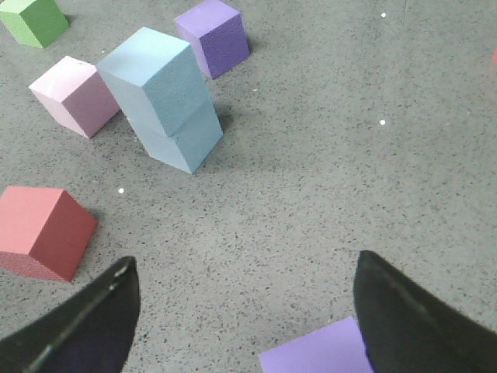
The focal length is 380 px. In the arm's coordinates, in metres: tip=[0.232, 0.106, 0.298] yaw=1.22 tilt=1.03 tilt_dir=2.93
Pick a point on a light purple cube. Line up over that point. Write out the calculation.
Light purple cube: pixel (334, 349)
Spot straight below the gripper: (309, 370)
Gap right in the image ≈ 0.015 m
Gap up in the image ≈ 0.011 m
Image right, in the arm's axes = (cos(yaw), sin(yaw)) = (cos(1.22), sin(1.22)) = (0.344, 0.939)
Image up, in the arm's axes = (-sin(yaw), cos(yaw)) = (-0.939, 0.344)
Move = gap right × image right + gap up × image up = 0.015 × (0.344, 0.939) + 0.011 × (-0.939, 0.344) = (-0.005, 0.018) m
Target = tip + move = (0.232, 0.106) + (-0.005, 0.018) = (0.227, 0.124) m
Length of the move = √((-0.005)² + 0.018²) = 0.019 m
Lined up before moving (within 0.02 m)? 0.019 < 0.02, so yes
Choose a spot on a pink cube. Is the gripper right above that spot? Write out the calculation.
Pink cube: pixel (71, 89)
Spot straight below the gripper: (309, 370)
Gap right in the image ≈ -0.222 m
Gap up in the image ≈ 0.283 m
Image right, in the arm's axes = (cos(yaw), sin(yaw)) = (cos(1.22), sin(1.22)) = (0.344, 0.939)
Image up, in the arm's axes = (-sin(yaw), cos(yaw)) = (-0.939, 0.344)
Move = gap right × image right + gap up × image up = -0.222 × (0.344, 0.939) + 0.283 × (-0.939, 0.344) = (-0.342, -0.111) m
Target = tip + move = (0.232, 0.106) + (-0.342, -0.111) = (-0.110, -0.005) m
Length of the move = √((-0.342)² + (-0.111)²) = 0.360 m
Lined up (within 0.02 m)? 0.360 ≥ 0.02, so no
